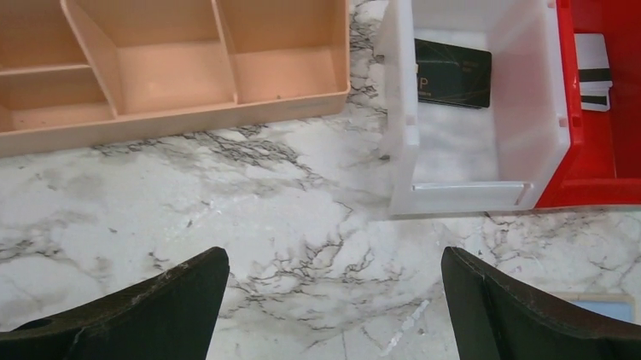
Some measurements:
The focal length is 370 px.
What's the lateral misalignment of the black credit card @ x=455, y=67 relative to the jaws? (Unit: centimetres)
Just about 9.9 centimetres right.
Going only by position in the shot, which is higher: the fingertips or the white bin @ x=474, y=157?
The white bin @ x=474, y=157 is higher in the shot.
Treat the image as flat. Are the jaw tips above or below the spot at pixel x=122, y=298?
In the image, the jaw tips are above the spot at pixel x=122, y=298.
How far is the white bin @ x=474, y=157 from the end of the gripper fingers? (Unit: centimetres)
22.1 centimetres, roughly.
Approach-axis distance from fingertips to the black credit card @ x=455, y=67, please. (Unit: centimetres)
Still 22.4 centimetres.
